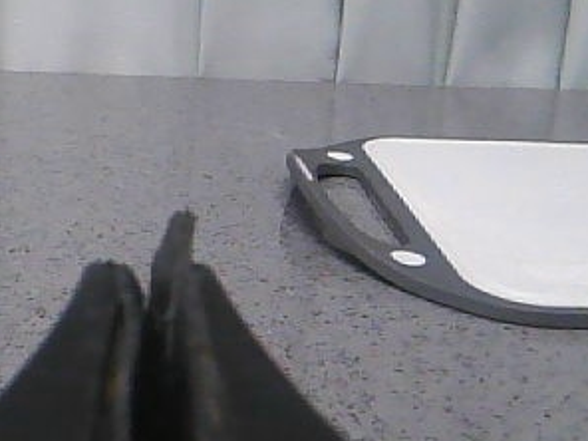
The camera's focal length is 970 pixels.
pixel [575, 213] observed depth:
53.0 centimeters.
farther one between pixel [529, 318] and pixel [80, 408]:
Pixel [529, 318].
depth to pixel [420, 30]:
80.2 centimeters.
